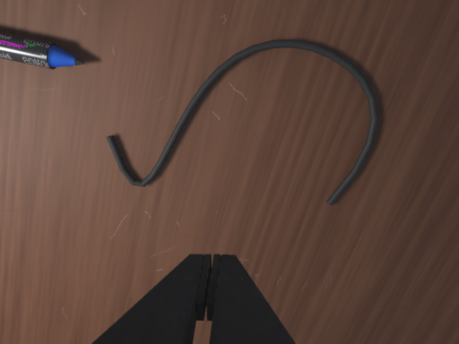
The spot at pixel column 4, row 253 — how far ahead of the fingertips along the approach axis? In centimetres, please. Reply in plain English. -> The gripper's remaining advance to be level with the spot at pixel column 4, row 253 is 16.9 cm.
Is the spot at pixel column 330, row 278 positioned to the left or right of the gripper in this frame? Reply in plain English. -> With the gripper as reference, the spot at pixel column 330, row 278 sits to the right.
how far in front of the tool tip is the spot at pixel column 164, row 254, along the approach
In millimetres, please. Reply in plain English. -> The approach depth from the fingertips to the spot at pixel column 164, row 254 is about 169 mm.
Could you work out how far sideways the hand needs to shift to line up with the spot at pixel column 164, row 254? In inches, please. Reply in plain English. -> I need to move sideways to line up with the spot at pixel column 164, row 254, and the move is 2.4 in to the left.
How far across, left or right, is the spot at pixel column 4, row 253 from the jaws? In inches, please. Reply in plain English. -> In the left-right direction, the spot at pixel column 4, row 253 is displaced from the claw by 8.2 in to the left.
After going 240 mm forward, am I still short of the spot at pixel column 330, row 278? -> no
